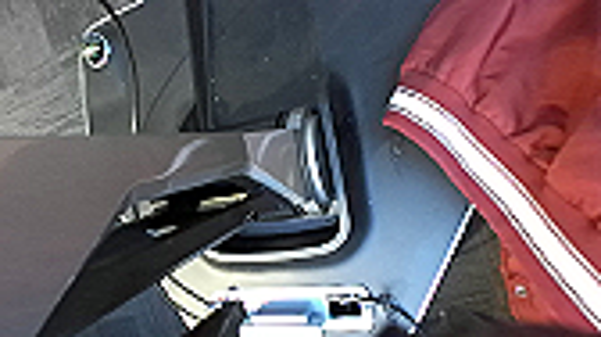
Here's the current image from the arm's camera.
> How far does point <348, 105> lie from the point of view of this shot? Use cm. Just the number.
38.2
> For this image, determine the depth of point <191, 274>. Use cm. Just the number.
46.7
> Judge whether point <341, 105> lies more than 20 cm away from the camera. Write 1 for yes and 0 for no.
1
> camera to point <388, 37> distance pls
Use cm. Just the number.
36.6
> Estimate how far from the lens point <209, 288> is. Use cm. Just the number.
46.0
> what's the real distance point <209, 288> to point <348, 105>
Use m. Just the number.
0.327
